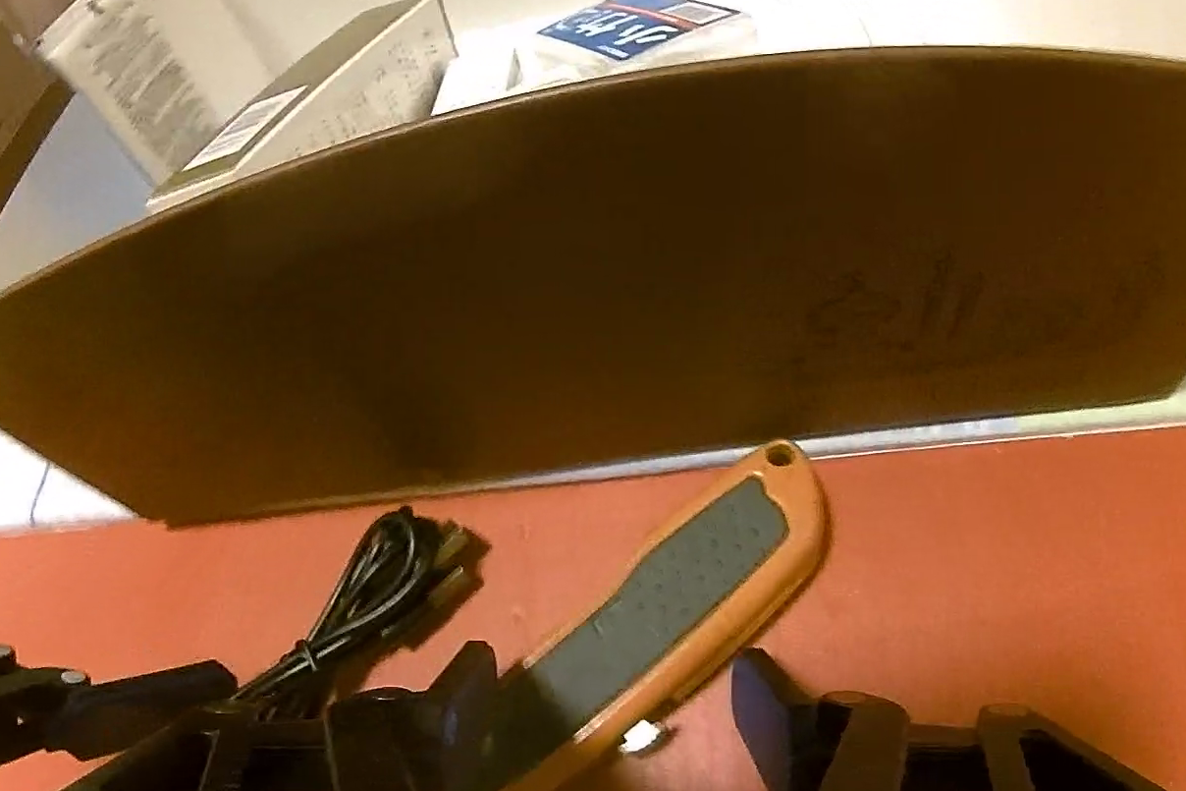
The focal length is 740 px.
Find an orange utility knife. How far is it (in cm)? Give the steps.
Location: (707, 582)
Edge pixels: (586, 614), (671, 706)
Size in the image = sqrt((671 - 586)^2 + (706 - 614)^2) = 125 px
True size: about 2.9 cm
Depth = focal length * true size / size in the image = 740 * 2.9 / 125 = 17.2 cm
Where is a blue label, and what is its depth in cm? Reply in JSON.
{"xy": [630, 23], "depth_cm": 21.6}
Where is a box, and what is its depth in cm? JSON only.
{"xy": [374, 77], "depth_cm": 19.4}
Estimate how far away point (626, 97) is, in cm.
8.9
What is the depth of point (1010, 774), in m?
0.07
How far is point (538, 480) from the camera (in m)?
0.20
